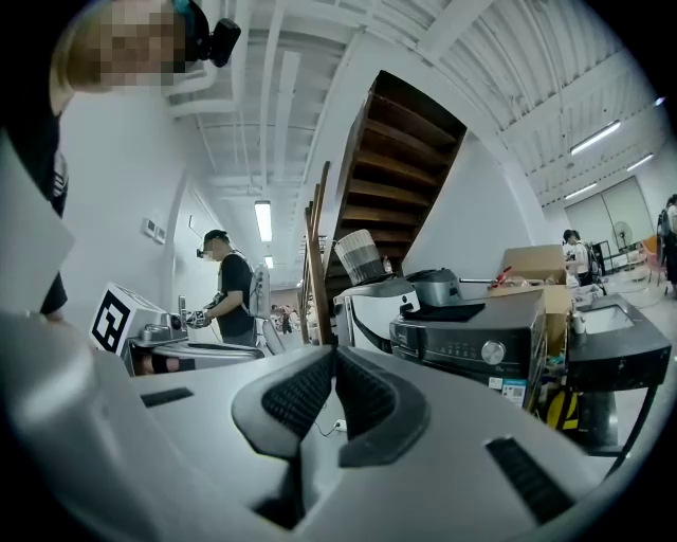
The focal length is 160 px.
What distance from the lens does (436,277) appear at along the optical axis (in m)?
1.44

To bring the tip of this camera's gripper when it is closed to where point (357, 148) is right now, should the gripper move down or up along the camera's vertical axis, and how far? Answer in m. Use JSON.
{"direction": "up", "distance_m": 1.029}

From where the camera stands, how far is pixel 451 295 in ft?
4.54

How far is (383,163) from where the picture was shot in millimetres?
1307

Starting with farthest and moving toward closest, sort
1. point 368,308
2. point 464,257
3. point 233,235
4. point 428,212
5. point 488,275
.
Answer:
point 233,235 → point 428,212 → point 464,257 → point 488,275 → point 368,308

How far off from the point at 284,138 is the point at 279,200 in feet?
4.06

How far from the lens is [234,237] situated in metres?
2.47

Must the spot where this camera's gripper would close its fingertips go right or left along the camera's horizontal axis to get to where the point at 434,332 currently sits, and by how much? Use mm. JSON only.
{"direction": "right", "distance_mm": 348}

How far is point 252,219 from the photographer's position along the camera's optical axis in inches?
100.47

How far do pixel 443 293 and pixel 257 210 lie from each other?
2.36 m

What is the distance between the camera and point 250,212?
2.35 meters

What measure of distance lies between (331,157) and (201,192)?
1.35 metres

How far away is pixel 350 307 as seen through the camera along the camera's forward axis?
1.24 meters

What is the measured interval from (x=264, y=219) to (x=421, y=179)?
6.873 ft

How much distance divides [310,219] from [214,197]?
127.7 cm

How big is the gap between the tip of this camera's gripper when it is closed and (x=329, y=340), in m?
2.02

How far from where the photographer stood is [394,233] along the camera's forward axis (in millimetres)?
2052

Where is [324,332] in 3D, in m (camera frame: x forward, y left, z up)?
(1.941, 0.190, -0.822)

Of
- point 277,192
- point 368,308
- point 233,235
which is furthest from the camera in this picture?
point 233,235

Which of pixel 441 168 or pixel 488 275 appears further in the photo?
pixel 441 168

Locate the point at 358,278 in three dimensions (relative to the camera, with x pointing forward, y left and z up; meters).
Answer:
(1.365, -0.163, -0.092)

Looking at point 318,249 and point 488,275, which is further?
point 318,249

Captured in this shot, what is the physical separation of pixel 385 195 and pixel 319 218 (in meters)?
0.83

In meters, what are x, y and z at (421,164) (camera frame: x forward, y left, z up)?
(1.482, -0.916, 1.153)

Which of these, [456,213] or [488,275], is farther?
[456,213]

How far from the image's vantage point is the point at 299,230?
315.8cm

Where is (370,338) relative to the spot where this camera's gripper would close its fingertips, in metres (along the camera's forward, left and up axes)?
(0.946, -0.227, -0.436)
